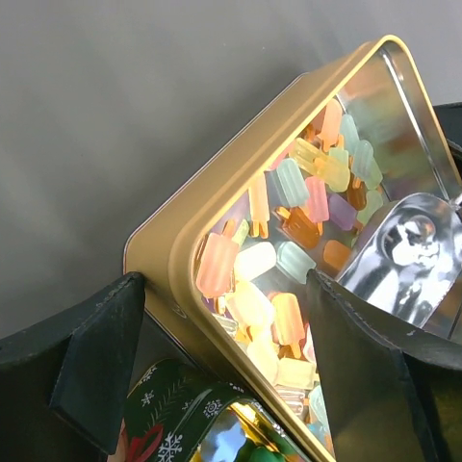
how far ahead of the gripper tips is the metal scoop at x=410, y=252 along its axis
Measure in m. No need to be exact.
0.04 metres

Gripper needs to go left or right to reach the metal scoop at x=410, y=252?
right

